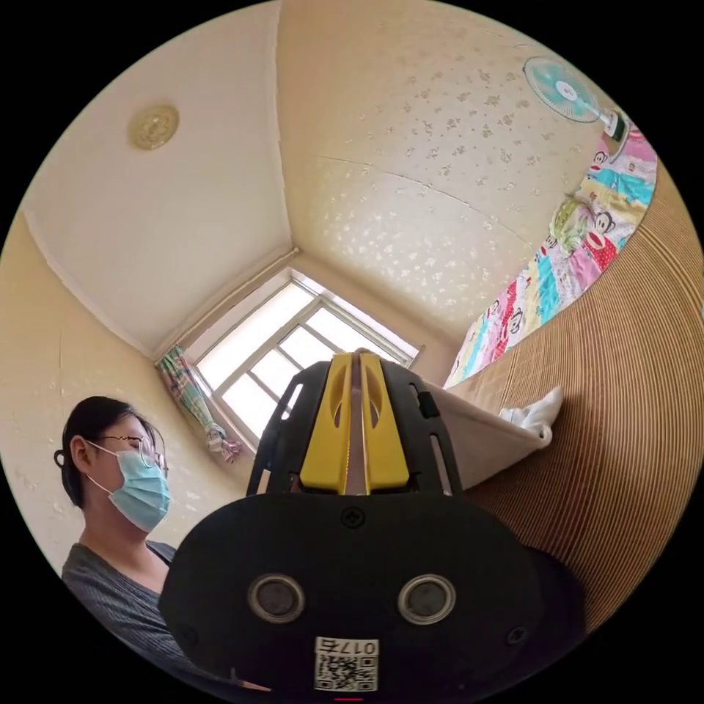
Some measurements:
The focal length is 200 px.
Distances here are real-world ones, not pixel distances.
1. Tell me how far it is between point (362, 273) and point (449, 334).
1317 mm
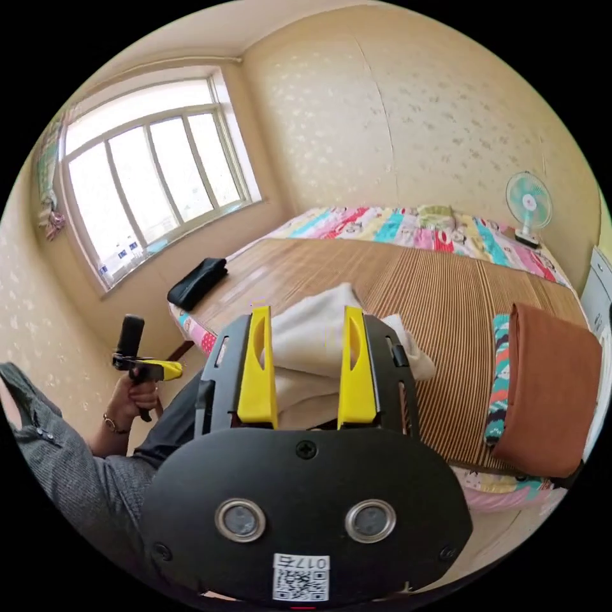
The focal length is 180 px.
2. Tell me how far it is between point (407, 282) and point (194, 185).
2264 mm
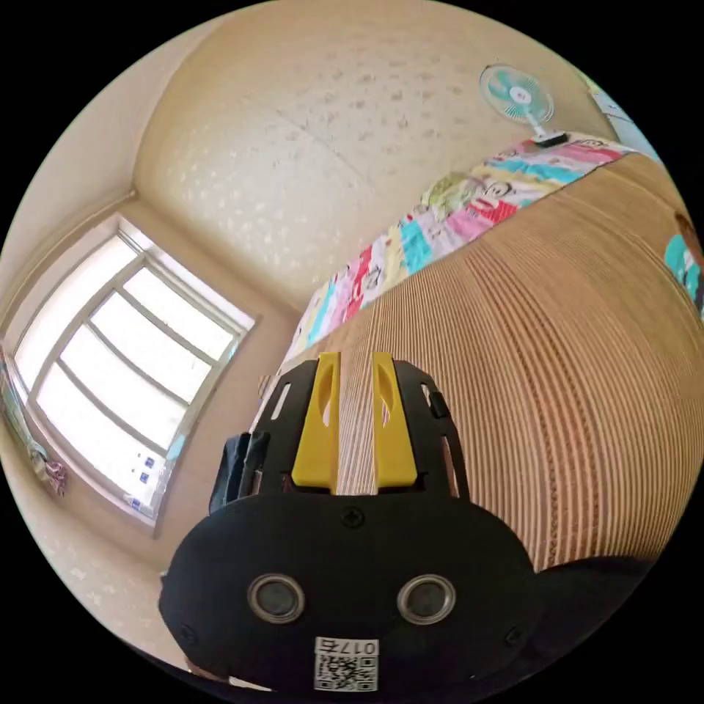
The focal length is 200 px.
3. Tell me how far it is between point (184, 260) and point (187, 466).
1911 mm
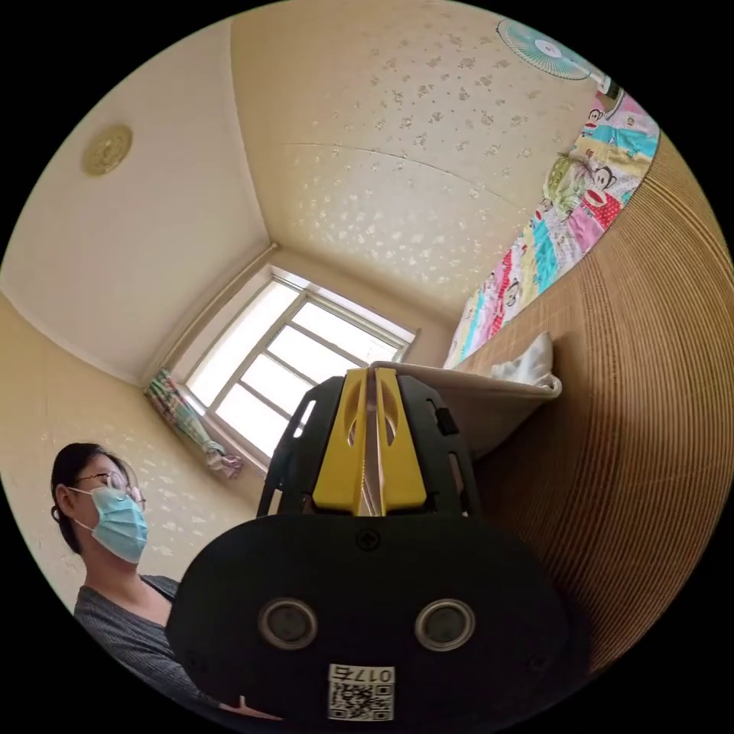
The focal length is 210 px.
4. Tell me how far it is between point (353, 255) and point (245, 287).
1544 mm
